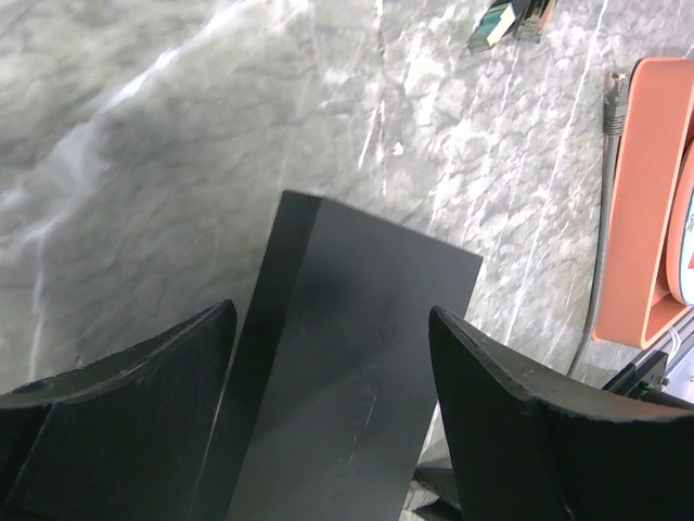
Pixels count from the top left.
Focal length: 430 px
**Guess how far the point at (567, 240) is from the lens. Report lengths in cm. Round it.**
~31 cm

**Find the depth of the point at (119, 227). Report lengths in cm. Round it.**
~13 cm

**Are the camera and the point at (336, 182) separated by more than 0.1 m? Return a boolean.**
true

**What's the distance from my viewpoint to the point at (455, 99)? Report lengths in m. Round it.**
~0.20 m

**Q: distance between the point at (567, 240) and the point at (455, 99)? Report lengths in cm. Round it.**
~16 cm

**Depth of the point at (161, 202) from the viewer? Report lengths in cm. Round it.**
~13 cm

